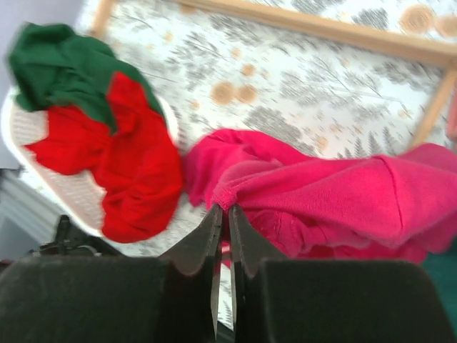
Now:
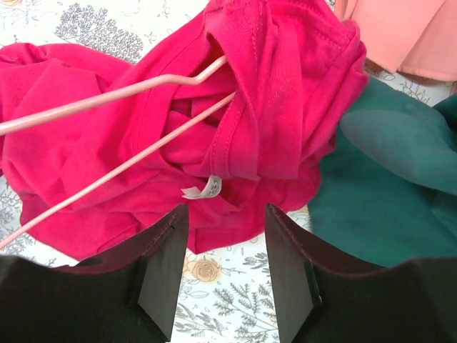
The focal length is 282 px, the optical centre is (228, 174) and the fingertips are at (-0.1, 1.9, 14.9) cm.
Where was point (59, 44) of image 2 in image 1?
[248, 131]
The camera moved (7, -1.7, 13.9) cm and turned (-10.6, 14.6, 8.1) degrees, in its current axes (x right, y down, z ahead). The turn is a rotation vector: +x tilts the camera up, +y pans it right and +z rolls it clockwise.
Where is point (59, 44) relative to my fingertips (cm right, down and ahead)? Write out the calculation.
In image 1: (248, 131)
Lens distortion: small
Corrected for the turn = (248, 131) rotated by (10.6, -14.6, -8.1) degrees = (164, 77)
Parallax in x = 164 - 59 = 105 px
Pixels from centre = 164 - 228 = -64 px
Depth = (focal length * move right - pixels from centre * move ahead) / parallax = (282 * 7 - (-64) * 13.9) / 105 = (1974 - (-889.6)) / 105 = 2863.6 / 105 = 27.3 cm
Right of the camera: about -16.7 cm
Down from the camera: about -12.7 cm
From the fingertips = (right, down, depth) - fingertips = (-16.7, -12.7, 27.3) - (-0.1, 1.9, 14.9) = (-16.6, -14.6, 12.4) cm
Between the fingers? no
